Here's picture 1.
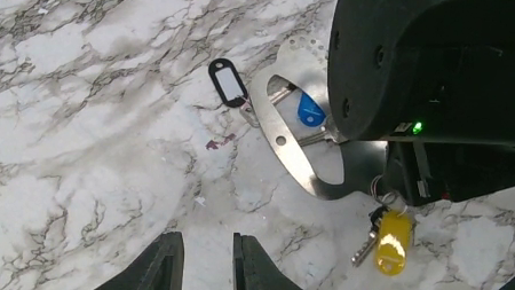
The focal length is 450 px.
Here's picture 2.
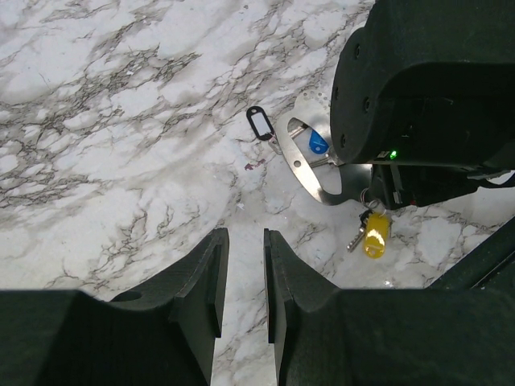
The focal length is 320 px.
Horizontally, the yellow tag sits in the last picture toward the right.
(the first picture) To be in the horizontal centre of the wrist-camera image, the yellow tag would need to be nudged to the left.
